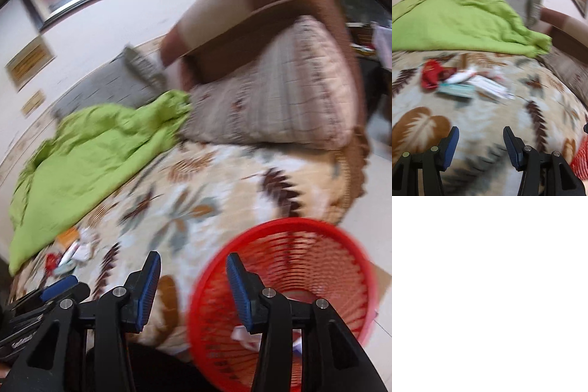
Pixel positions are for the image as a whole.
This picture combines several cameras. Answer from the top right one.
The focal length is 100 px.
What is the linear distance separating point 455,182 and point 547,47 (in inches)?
31.24

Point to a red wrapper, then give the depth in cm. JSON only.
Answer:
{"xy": [430, 73], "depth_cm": 20.5}

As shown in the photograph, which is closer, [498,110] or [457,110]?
[457,110]

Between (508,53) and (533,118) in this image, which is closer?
(533,118)

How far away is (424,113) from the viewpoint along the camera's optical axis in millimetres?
171

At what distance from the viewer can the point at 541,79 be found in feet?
1.37

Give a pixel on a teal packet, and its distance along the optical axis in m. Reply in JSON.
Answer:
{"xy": [457, 90], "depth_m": 0.201}

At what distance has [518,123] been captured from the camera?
8.50 inches

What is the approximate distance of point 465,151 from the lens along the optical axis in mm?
145

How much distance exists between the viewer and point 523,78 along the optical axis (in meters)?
0.37

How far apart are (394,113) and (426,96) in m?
0.09

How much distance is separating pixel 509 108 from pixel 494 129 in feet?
0.24

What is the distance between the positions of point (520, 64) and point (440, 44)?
0.39 meters

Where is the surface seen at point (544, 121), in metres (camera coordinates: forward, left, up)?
(0.241, -0.148, -0.060)

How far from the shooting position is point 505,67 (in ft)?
1.31

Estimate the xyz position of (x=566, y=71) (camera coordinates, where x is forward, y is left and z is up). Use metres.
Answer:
(0.493, -0.488, 0.170)

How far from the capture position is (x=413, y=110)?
16.5cm

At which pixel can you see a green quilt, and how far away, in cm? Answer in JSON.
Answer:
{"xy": [448, 23], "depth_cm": 38.5}

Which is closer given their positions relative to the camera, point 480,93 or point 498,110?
point 498,110

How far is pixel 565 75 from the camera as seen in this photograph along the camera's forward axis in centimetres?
48.6
